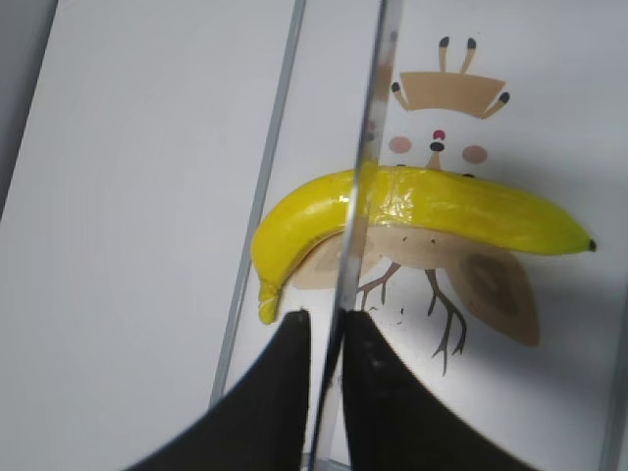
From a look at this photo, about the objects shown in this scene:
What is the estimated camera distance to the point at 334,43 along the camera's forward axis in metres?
0.312

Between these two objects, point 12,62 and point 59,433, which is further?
point 12,62

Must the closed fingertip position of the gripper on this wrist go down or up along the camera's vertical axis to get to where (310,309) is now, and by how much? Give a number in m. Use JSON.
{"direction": "down", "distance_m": 0.023}

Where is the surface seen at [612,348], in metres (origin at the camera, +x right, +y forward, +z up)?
(0.152, 0.250, -0.065)

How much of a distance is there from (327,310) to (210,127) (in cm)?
15.2

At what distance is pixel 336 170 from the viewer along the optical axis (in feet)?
1.001

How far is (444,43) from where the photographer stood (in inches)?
11.42

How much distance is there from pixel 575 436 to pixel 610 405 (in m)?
0.024

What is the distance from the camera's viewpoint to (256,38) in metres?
0.333

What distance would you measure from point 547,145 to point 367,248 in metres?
0.115

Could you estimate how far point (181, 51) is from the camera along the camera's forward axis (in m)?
0.352

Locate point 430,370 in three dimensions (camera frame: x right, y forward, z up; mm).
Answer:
(65, 276, -85)

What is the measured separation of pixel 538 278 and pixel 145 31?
31.9cm

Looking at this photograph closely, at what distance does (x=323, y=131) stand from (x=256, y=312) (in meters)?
0.125

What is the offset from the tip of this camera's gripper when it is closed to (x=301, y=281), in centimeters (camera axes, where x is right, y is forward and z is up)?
(-1.2, 18.5, -0.5)

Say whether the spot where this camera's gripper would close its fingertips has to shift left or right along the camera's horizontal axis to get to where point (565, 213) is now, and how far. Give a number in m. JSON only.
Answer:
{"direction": "right", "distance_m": 0.120}

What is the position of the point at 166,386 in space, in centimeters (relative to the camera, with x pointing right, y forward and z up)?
(-10.4, 33.4, -11.4)

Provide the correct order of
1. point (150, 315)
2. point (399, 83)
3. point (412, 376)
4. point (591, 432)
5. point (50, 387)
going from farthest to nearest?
point (50, 387), point (150, 315), point (399, 83), point (591, 432), point (412, 376)

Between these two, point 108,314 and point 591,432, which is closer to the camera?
point 591,432

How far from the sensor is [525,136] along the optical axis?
0.271 m

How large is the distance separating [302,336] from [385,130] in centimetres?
21.4

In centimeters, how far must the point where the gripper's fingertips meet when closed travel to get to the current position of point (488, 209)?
15.5

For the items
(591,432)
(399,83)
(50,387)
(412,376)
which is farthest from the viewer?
(50,387)

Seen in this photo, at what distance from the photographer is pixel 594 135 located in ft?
0.857

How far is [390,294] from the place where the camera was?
28.6 cm

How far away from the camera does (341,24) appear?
311 mm
